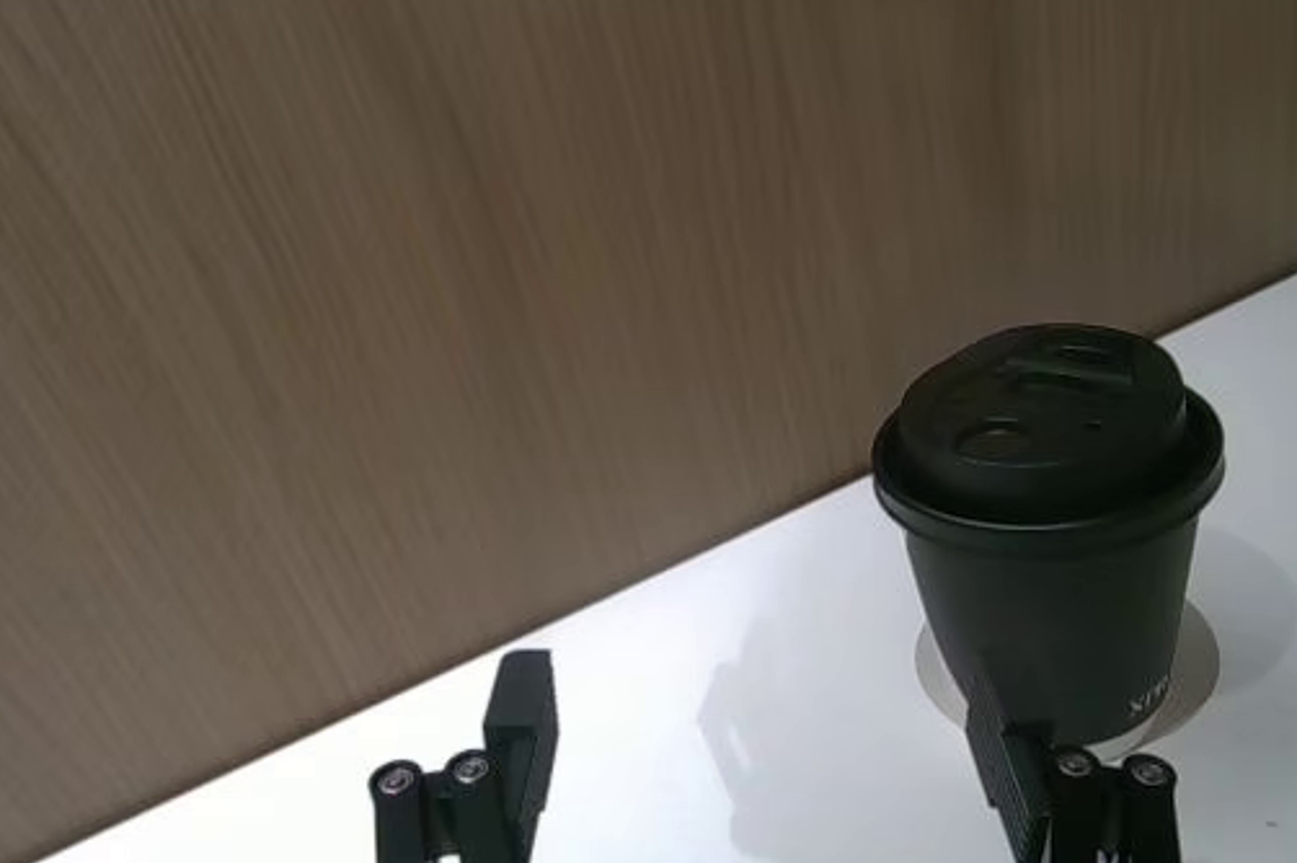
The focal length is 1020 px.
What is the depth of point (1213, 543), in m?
0.382
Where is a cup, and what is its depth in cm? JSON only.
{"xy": [1047, 466], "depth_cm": 24.5}
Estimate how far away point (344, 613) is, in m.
0.375
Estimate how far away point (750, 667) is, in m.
0.378
